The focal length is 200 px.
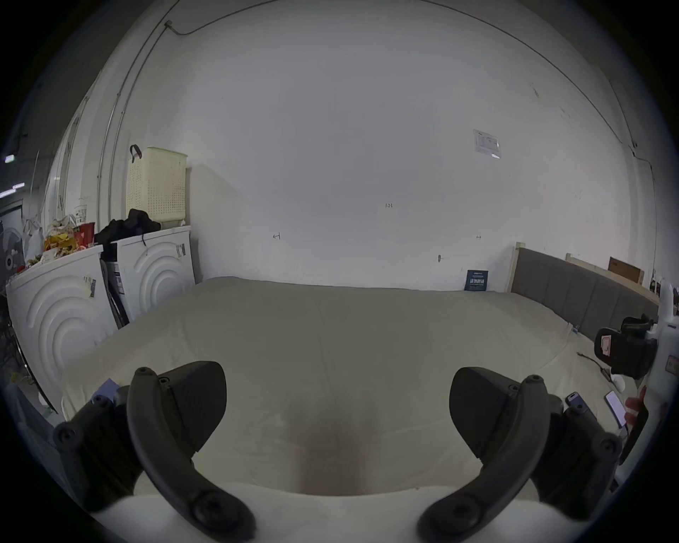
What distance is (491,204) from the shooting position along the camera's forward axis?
38.91 inches

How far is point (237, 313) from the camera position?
72.8 cm

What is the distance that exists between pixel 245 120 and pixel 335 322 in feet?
4.280

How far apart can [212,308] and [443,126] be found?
5.113 ft

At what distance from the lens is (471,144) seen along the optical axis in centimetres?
89.7

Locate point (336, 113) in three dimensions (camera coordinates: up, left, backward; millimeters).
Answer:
(909, 21, -916)

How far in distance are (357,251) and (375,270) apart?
0.506 ft

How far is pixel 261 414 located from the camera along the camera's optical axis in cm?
32.3

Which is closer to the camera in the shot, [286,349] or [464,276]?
[286,349]

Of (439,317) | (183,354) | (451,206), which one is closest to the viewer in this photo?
(183,354)

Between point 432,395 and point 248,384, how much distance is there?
43.6cm

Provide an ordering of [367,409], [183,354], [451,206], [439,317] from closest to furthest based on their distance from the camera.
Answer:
[367,409], [183,354], [439,317], [451,206]

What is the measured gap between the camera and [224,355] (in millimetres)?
479

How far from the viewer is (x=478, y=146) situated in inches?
35.22

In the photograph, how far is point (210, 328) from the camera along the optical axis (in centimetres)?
59.5

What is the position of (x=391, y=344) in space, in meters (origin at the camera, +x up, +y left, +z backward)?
(-0.226, -0.160, -0.587)

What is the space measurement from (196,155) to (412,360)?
5.551 feet

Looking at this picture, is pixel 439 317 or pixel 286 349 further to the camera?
pixel 439 317

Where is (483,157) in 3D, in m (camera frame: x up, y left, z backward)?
(0.721, -0.906, -0.912)

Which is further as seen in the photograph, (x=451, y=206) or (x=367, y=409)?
(x=451, y=206)

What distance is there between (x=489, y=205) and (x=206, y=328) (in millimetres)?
1593

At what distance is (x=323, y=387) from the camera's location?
41.7 cm

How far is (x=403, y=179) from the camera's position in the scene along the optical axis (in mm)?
1004
